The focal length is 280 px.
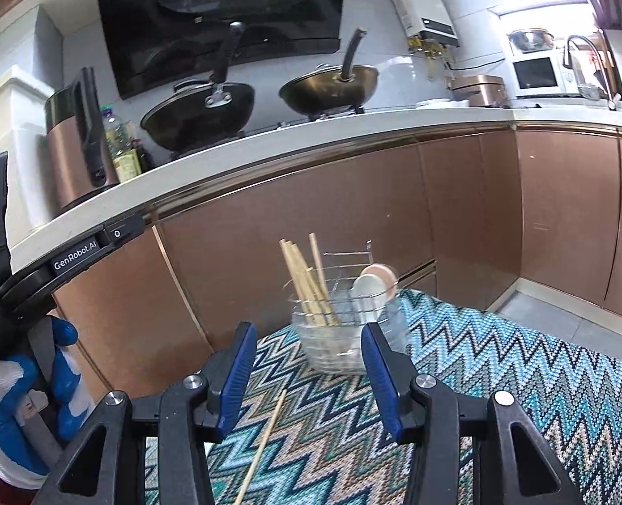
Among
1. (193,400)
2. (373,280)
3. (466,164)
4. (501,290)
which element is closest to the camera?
(193,400)

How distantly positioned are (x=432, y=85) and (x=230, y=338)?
61.88 inches

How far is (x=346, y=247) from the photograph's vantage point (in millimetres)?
550

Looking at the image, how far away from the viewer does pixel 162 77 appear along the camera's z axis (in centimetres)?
72.0

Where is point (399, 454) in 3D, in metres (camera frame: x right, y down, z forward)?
(0.093, 0.209, 0.218)

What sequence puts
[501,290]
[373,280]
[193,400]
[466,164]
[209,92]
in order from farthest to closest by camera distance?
[501,290] → [466,164] → [209,92] → [373,280] → [193,400]

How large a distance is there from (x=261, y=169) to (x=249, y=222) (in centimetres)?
9.4

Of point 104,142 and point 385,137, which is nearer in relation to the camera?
point 104,142

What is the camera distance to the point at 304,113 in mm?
793

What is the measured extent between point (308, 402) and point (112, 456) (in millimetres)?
322

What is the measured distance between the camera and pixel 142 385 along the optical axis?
0.430 metres

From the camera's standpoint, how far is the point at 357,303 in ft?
1.060

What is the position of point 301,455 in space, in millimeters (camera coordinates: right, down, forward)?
(-10, 227, 247)

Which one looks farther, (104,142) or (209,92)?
(209,92)

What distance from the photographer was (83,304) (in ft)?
1.171

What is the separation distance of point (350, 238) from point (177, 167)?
0.349 metres

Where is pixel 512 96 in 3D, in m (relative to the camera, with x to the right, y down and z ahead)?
(1.111, -0.869, 1.027)

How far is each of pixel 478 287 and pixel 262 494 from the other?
34.80 inches

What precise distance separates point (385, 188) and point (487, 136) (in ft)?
1.557

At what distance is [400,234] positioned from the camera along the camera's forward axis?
603mm

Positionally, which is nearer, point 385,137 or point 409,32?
point 385,137

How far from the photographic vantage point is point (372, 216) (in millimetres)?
561

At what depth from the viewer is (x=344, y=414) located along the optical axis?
0.290m
